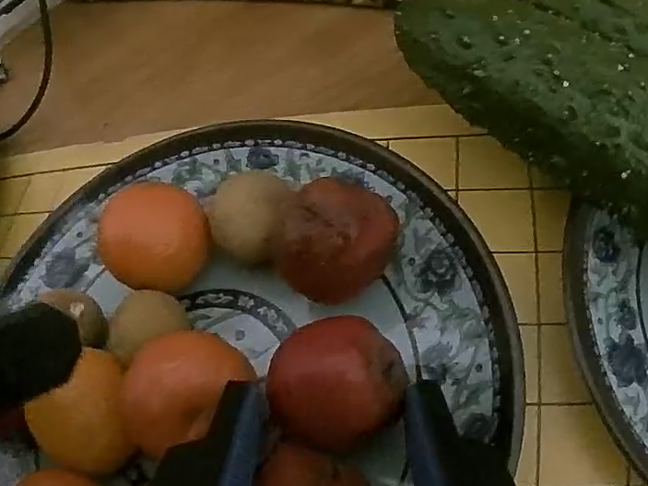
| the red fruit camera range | 4.4 in. |
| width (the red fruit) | 1.2 in. |
